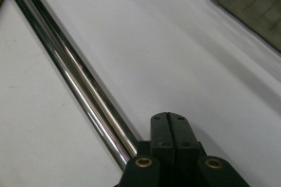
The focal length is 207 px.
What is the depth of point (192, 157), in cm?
7.4
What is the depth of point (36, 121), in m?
0.116
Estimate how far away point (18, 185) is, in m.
0.107
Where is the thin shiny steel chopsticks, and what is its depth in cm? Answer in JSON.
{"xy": [73, 77], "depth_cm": 12.0}
